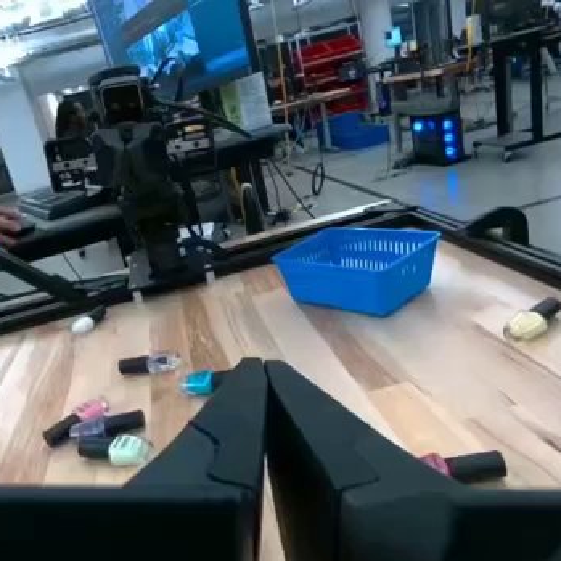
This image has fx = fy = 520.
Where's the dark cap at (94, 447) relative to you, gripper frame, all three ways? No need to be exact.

Move the gripper 108 mm left, 206 mm down and 246 mm forward.

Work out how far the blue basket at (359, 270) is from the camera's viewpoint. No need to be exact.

502 mm.

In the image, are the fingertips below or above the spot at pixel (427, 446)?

In the image, the fingertips are above the spot at pixel (427, 446).

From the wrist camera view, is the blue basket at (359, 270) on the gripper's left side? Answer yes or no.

No

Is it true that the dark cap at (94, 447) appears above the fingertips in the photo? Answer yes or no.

No.

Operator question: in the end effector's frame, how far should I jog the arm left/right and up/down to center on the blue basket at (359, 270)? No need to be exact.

To line the gripper up with the blue basket at (359, 270) in its own frame, it should move 126 mm right and 103 mm down.

